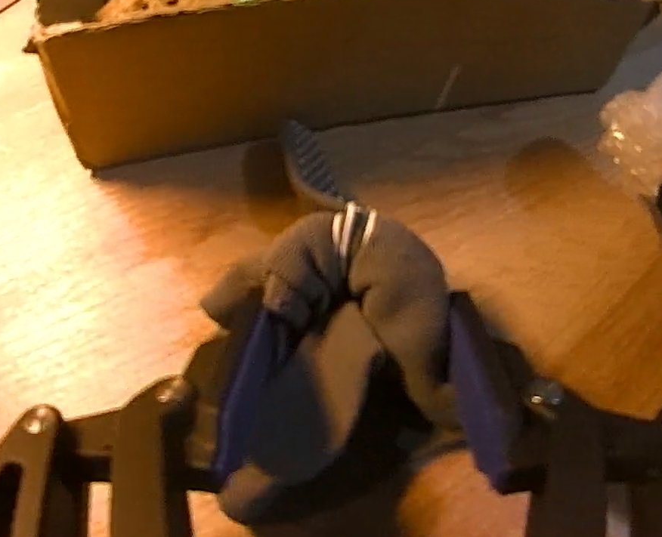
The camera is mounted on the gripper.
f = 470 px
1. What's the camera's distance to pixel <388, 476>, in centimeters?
Looks like 11.7 cm.
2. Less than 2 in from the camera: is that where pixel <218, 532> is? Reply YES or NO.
NO
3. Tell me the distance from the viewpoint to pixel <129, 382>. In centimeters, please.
Approximately 12.4 cm.
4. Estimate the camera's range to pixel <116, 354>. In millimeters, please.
Somewhere near 127 mm.
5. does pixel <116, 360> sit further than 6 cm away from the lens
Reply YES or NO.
YES
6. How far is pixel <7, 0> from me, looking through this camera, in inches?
Close to 8.3 in.
